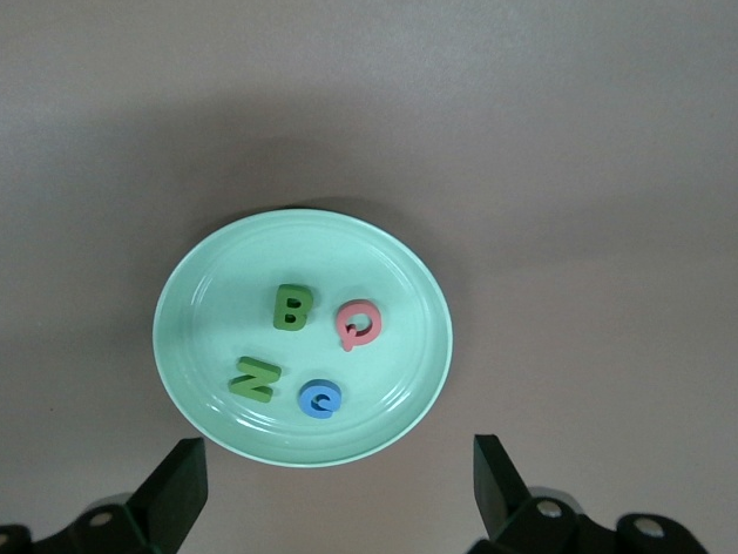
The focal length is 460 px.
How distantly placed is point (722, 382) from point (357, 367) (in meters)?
0.299

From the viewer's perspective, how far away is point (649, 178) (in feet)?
0.981

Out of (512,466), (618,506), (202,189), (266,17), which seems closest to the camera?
(512,466)

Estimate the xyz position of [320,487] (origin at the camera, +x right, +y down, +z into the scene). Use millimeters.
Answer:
(-41, 179, 384)

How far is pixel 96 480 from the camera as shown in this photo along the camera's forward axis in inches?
14.48

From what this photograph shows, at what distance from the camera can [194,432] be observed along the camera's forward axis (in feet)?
1.166

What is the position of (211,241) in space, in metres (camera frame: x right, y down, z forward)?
(-0.094, -0.021, 0.272)

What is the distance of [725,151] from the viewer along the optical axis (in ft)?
0.966

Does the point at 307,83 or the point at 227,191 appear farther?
the point at 227,191

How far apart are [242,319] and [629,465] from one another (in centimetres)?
35.5

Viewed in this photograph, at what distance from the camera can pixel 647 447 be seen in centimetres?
38.8

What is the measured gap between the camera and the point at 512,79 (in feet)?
0.890

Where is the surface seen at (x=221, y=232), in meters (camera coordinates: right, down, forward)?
(-0.087, -0.026, 0.268)

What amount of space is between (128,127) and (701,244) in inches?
15.27

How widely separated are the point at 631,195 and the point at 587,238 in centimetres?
3.9

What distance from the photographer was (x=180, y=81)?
0.262 m

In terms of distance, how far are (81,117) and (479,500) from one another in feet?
0.951

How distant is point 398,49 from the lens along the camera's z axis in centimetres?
26.2

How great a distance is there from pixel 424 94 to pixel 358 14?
5.7 centimetres

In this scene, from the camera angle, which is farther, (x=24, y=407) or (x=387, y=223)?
(x=24, y=407)

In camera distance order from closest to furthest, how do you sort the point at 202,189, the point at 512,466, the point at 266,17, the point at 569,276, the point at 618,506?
the point at 512,466 < the point at 266,17 < the point at 202,189 < the point at 569,276 < the point at 618,506

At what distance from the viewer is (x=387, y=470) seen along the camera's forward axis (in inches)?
14.99

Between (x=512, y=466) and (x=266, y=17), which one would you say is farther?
(x=266, y=17)
